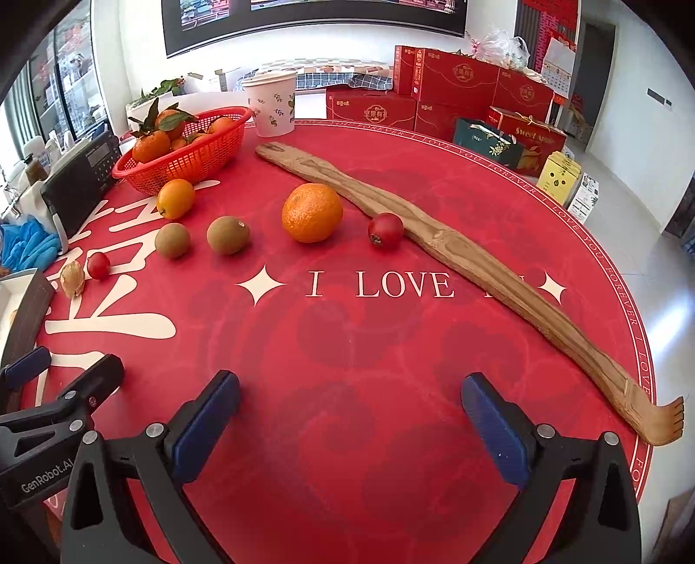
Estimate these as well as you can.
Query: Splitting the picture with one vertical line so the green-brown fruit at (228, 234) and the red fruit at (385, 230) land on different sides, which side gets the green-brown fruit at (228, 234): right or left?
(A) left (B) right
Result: (A) left
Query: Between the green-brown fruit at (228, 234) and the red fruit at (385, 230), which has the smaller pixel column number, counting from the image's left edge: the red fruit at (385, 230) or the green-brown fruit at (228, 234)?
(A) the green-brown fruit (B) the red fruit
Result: (A) the green-brown fruit
